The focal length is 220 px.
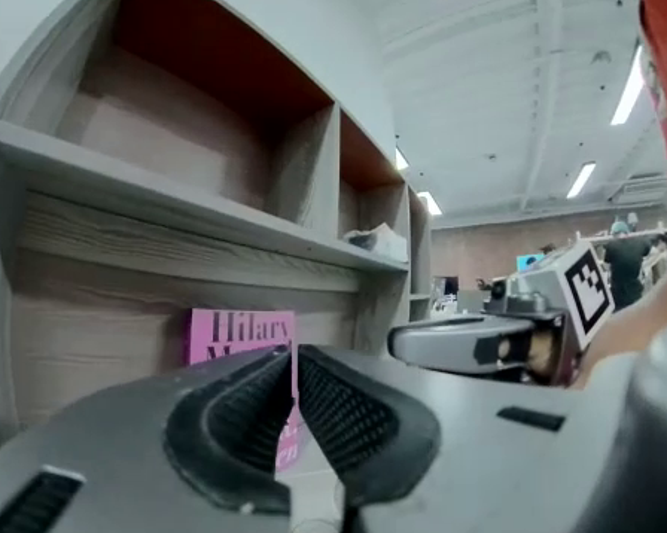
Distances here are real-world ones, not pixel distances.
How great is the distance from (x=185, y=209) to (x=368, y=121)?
780 millimetres

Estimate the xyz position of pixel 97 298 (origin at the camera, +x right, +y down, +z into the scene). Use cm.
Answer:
(-23.5, 4.4, 15.4)

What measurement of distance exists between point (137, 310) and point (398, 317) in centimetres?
48.9

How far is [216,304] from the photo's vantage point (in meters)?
0.275

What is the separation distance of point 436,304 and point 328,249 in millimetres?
2529

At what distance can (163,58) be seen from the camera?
15.6cm

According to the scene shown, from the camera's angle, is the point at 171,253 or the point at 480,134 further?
the point at 480,134

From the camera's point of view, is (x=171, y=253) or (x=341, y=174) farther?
(x=341, y=174)

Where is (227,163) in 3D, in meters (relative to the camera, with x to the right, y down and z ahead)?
(-0.151, -0.149, 0.276)

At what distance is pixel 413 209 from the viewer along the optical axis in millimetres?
711

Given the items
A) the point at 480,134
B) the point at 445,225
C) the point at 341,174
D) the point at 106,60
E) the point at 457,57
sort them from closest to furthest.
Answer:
the point at 106,60 → the point at 341,174 → the point at 457,57 → the point at 480,134 → the point at 445,225

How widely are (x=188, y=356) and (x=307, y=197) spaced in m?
0.251

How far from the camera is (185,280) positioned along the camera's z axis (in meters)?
0.234

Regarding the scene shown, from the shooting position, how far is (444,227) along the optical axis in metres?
4.820

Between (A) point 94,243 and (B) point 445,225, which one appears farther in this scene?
(B) point 445,225

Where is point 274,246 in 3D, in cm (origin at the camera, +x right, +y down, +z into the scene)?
(-7.4, -2.5, 27.6)

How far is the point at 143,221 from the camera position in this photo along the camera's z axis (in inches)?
6.97

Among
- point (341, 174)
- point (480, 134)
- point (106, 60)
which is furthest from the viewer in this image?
point (480, 134)

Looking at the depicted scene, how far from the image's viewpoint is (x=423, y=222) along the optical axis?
74.3 cm

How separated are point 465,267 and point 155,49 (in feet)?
18.006

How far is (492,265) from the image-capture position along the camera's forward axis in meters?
4.441

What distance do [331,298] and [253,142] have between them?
0.350 meters

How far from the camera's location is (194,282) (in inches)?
9.61
